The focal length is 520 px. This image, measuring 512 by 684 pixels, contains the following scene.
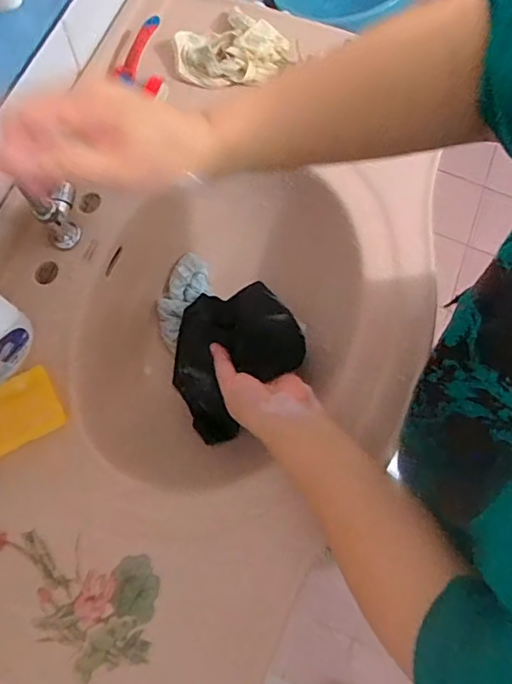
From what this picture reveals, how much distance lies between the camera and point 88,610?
0.501 m

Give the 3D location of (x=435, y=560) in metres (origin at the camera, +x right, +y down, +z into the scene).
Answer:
(0.120, 0.145, 0.381)

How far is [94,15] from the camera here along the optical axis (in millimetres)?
546

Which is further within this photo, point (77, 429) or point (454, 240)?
point (454, 240)

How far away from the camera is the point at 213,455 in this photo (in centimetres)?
60.9

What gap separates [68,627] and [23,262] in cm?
35.9

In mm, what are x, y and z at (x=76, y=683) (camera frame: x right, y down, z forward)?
(-163, 298, 486)

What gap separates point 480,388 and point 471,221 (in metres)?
1.115

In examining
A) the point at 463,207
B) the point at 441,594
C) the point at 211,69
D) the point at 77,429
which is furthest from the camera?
the point at 463,207

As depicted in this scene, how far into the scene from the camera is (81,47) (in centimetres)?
54.9

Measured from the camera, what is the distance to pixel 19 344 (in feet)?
1.647

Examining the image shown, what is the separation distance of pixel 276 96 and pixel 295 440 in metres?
0.279

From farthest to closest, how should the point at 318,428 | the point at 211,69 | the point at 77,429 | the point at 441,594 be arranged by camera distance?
the point at 211,69
the point at 77,429
the point at 318,428
the point at 441,594

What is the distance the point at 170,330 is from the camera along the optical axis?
0.669m

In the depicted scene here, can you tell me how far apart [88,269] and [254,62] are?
1.049 ft

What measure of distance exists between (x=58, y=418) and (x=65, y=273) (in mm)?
163

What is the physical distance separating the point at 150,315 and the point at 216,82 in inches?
11.81

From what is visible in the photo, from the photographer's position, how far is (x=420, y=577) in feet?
1.254

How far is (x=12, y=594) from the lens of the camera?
0.496 metres

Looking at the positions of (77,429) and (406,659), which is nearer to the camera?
(406,659)

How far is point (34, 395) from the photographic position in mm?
528

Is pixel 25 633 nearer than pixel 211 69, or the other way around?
pixel 25 633

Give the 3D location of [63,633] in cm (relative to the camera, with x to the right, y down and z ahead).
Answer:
(-17.9, 26.1, 49.5)
